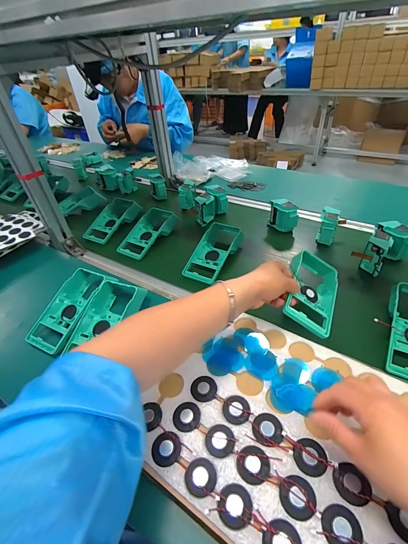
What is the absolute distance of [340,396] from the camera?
10.43 inches

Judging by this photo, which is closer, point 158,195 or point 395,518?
point 395,518

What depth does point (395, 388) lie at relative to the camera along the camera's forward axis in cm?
34.2

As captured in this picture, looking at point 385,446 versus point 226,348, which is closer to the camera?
point 385,446

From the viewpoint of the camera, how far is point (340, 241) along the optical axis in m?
0.711

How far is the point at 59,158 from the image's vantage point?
5.160ft

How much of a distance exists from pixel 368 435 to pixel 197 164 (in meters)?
1.011

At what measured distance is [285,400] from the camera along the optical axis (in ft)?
1.110

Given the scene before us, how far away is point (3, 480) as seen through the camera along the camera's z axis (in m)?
0.166

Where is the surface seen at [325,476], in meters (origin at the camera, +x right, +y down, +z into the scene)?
(0.124, 0.209, 0.279)

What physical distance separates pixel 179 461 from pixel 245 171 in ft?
3.392

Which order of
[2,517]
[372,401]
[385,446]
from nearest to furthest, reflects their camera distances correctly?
1. [2,517]
2. [385,446]
3. [372,401]

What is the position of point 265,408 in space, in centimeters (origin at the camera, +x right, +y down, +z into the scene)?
(7.5, 16.6, 33.2)

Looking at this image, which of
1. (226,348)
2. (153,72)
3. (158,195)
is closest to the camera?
(226,348)

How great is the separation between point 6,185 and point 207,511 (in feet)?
4.747

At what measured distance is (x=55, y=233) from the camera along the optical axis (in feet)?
2.429

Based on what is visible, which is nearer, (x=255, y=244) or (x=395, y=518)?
(x=395, y=518)

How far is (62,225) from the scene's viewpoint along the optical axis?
0.742 metres

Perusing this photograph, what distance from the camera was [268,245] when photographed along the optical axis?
0.722 meters

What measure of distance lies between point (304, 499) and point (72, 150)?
76.37 inches

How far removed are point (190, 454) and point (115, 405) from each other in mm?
125

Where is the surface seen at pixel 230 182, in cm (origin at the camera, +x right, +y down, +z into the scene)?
(9.8, -33.4, 102.3)

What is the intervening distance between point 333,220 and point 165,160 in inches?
24.73
